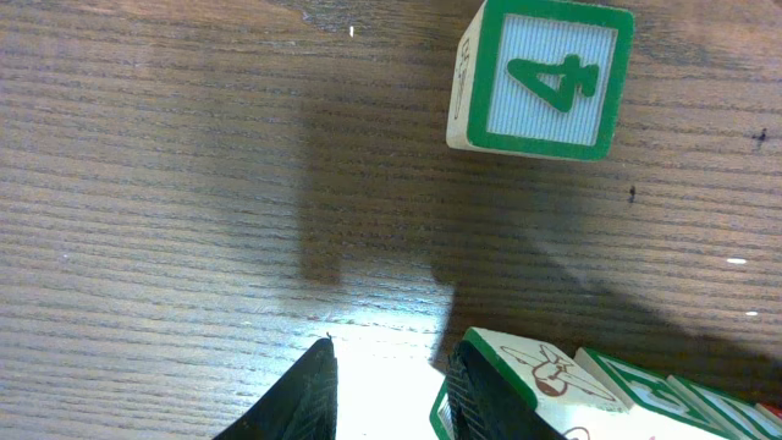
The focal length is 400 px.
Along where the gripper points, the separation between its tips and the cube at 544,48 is 0.013 m.
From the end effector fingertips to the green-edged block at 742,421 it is 0.095 m.
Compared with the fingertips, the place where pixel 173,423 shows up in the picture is lower.
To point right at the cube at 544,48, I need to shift 0.030 m to the right and 0.069 m up.
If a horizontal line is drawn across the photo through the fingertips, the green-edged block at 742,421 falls below it.
